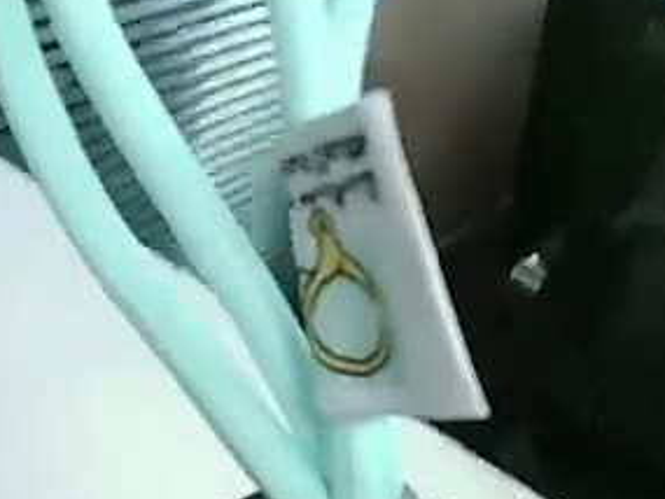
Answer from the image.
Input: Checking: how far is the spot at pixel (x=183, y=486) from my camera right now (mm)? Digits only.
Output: 498
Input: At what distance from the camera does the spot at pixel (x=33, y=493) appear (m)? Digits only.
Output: 0.481
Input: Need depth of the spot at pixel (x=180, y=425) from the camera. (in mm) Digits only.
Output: 528
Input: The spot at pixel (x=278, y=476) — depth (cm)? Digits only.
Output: 12.3
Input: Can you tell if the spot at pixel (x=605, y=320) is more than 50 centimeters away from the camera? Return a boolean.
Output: True
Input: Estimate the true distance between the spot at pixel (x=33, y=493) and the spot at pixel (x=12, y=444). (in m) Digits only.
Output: 0.032
